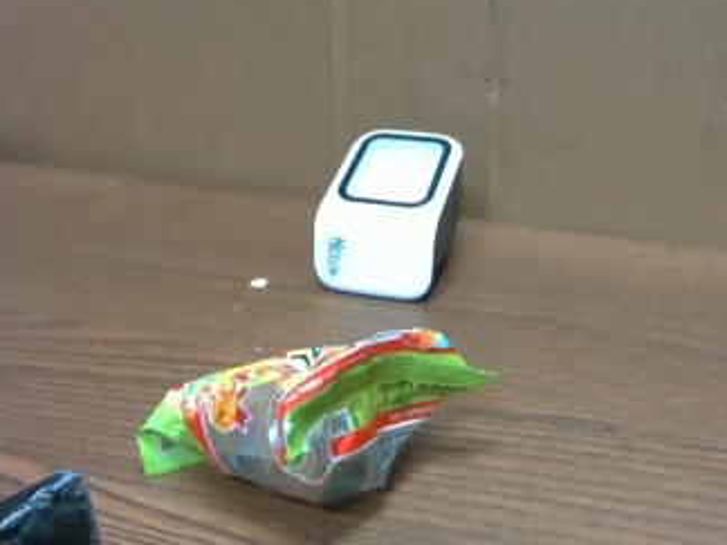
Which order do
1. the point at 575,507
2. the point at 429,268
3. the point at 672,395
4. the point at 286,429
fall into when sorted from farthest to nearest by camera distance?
the point at 429,268 > the point at 672,395 > the point at 575,507 > the point at 286,429

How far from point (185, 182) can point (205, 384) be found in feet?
1.439

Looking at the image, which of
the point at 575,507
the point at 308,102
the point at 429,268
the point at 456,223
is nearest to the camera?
the point at 575,507

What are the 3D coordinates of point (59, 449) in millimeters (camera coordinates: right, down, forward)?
(-156, 92, 401)

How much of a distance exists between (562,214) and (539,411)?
0.257 metres

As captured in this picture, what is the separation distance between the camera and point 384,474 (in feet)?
1.129

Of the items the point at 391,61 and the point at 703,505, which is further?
the point at 391,61

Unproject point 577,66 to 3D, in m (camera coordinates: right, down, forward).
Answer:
(0.169, -0.162, 0.553)

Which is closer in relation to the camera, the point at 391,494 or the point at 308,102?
the point at 391,494

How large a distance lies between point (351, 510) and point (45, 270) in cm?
36.1

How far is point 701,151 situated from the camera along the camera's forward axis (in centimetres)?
54.1

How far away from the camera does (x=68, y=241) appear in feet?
2.103

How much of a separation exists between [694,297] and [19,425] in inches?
17.26

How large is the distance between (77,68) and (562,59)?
1.620 ft

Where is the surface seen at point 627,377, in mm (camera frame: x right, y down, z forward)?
(159, 63, 425)

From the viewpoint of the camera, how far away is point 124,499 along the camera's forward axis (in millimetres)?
365

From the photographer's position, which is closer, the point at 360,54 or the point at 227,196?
the point at 360,54

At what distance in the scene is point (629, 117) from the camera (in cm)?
55.3

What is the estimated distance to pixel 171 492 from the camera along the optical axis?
0.367 metres

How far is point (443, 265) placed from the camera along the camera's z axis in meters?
0.566

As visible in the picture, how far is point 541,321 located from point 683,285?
12.2 centimetres

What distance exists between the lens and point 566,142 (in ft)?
1.917

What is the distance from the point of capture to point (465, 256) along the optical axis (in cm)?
57.9
